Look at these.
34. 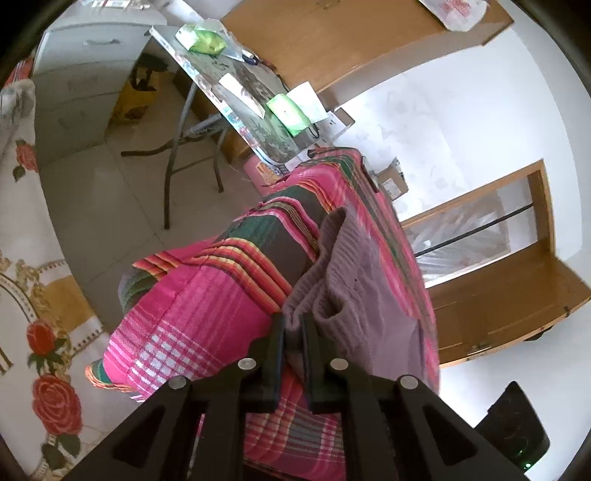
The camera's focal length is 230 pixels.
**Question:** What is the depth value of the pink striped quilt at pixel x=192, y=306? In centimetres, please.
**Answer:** 9.3 cm

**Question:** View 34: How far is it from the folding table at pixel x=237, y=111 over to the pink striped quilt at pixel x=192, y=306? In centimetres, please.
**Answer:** 46.2 cm

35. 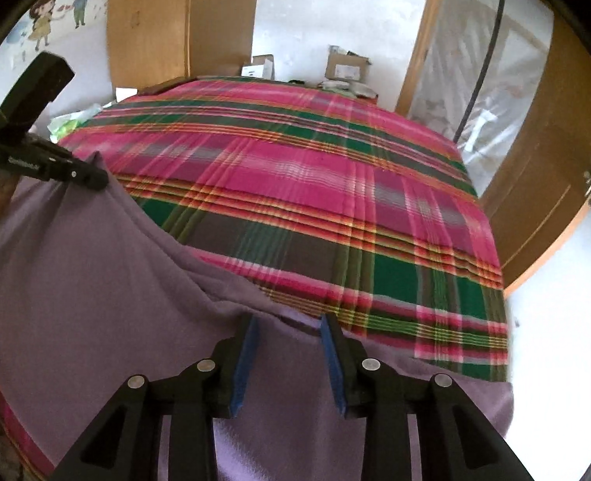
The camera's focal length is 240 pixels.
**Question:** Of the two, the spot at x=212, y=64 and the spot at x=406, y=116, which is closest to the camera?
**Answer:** the spot at x=212, y=64

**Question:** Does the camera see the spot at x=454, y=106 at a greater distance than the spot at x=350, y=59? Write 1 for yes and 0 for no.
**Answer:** 1

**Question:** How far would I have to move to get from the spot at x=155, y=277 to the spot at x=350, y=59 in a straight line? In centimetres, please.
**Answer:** 132.8 cm

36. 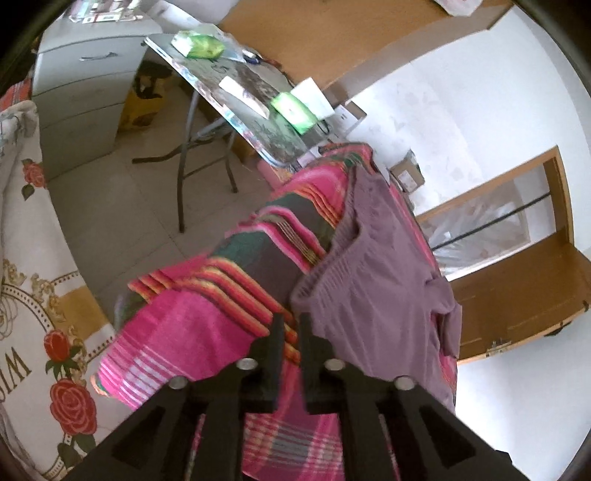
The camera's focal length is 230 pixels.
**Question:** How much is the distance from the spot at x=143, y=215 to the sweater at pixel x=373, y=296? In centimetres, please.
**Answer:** 86.5 cm

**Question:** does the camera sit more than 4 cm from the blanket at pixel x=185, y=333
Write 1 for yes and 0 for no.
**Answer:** 1

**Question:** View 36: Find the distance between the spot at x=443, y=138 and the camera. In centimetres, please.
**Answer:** 109.1 cm

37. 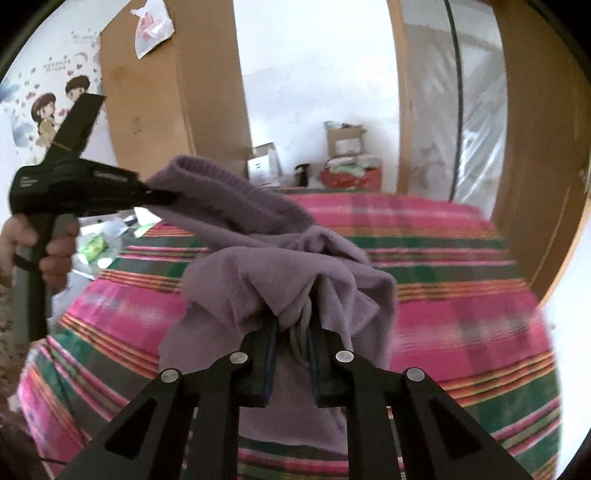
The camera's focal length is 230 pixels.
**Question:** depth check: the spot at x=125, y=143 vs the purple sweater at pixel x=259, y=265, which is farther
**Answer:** the spot at x=125, y=143

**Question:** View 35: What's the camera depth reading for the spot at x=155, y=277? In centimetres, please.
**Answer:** 12.7 cm

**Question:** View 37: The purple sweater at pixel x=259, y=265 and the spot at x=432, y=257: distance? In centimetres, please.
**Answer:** 26.8 cm

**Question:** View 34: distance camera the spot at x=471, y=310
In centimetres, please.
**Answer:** 129.2 cm

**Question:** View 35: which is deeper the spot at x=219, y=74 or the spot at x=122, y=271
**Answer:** the spot at x=219, y=74

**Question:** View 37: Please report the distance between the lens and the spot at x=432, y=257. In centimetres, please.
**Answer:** 27.7 cm

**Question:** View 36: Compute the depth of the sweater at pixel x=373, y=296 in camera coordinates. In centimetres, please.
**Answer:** 21.7 cm

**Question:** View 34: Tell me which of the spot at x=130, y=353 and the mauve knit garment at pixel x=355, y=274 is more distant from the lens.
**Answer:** the mauve knit garment at pixel x=355, y=274

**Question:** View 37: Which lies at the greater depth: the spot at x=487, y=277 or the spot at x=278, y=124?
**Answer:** the spot at x=278, y=124

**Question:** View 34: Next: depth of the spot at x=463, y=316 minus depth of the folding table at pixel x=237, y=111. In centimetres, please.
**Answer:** 90.7 cm

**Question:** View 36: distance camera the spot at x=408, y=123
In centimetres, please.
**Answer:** 115.2 cm

